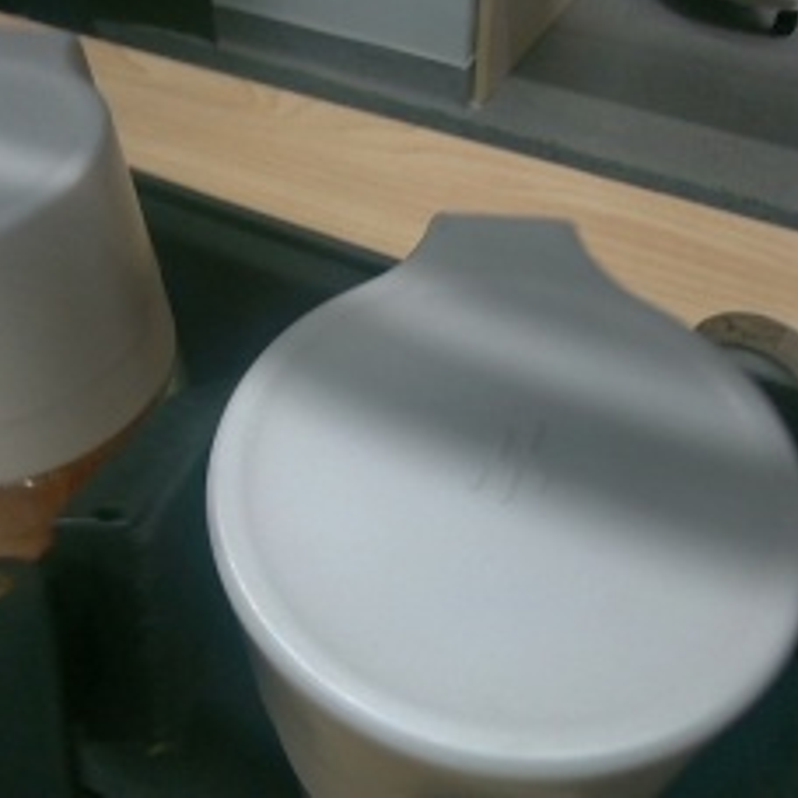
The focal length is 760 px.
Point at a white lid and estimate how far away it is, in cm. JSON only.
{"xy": [509, 498], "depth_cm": 7.8}
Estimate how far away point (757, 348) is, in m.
0.310
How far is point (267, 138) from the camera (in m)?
0.419
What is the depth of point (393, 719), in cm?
6.3
